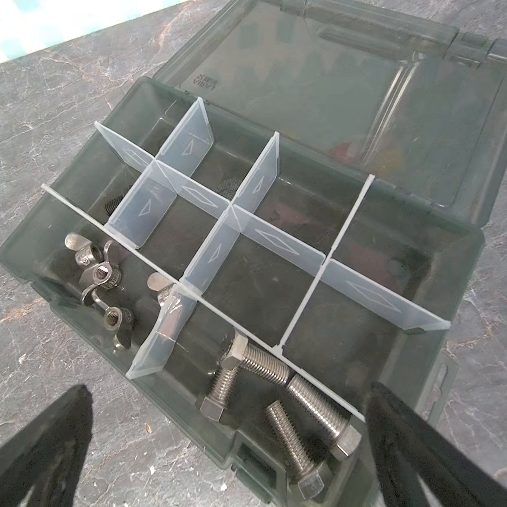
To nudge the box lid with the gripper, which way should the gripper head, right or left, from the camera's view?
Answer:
Right.
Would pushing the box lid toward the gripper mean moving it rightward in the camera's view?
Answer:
No.
